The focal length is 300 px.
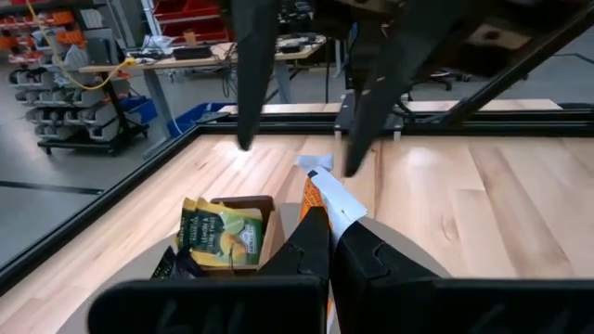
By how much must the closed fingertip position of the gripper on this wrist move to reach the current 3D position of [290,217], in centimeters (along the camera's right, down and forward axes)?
(-2.1, 4.2, 27.3)

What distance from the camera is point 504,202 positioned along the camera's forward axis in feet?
1.195

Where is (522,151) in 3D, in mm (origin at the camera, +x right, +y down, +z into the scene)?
(342, -28, 456)

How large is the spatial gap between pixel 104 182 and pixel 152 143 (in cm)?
64.7

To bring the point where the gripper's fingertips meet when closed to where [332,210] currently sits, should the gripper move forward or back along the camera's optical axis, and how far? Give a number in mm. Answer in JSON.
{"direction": "back", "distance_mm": 21}

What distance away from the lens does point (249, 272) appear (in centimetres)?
25.9

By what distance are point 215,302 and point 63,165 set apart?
3316 millimetres

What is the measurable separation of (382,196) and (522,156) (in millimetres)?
234

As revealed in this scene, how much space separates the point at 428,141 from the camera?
519 millimetres

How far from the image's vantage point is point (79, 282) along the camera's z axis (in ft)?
1.087

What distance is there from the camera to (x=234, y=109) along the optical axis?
74.7 centimetres

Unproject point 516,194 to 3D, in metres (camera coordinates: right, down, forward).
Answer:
(0.274, 0.031, 0.375)

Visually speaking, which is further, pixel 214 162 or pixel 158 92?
pixel 158 92

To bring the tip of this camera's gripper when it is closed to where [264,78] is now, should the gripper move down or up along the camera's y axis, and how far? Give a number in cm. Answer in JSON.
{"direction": "up", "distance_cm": 5.4}

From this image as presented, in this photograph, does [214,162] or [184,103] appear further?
[184,103]

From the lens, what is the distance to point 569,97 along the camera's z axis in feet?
8.057

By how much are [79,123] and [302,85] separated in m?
2.178

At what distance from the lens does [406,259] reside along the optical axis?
6.7 cm

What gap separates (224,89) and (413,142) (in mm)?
3401

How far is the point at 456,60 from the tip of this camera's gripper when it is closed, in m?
0.106

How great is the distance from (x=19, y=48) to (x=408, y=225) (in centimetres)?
335.1

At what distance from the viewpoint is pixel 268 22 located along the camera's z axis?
110 millimetres

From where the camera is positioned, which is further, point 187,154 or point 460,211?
point 187,154

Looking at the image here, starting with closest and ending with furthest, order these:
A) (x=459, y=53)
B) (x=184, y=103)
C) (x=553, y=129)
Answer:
1. (x=459, y=53)
2. (x=553, y=129)
3. (x=184, y=103)

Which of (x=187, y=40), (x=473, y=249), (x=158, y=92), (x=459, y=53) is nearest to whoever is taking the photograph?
(x=459, y=53)

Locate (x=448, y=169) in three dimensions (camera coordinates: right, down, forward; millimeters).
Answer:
(219, -1, 439)

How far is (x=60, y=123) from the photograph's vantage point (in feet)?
8.634
